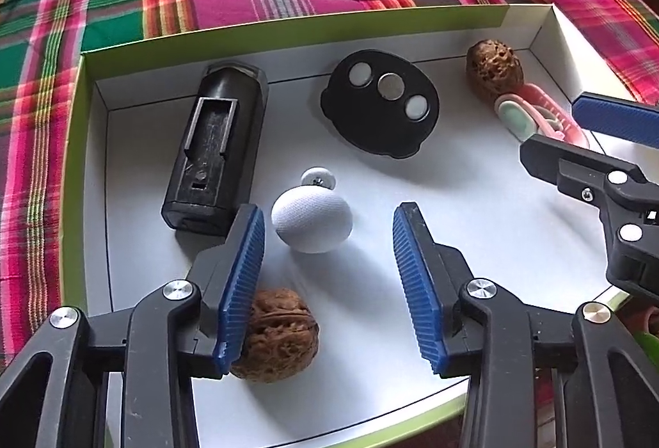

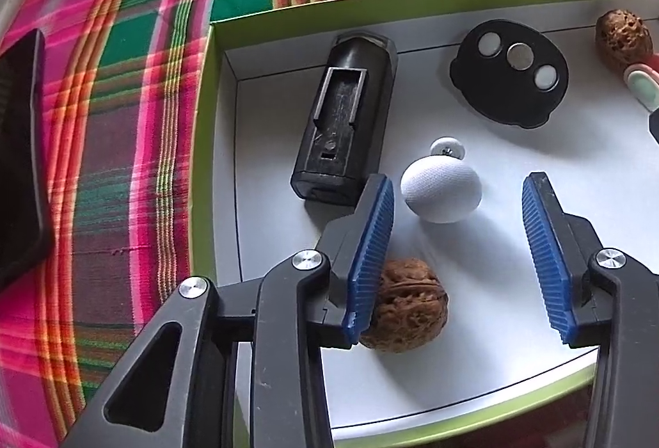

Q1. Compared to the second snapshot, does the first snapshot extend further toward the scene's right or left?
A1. Right.

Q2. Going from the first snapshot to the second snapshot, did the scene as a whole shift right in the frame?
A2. Yes.

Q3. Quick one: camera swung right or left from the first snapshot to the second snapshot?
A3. Left.

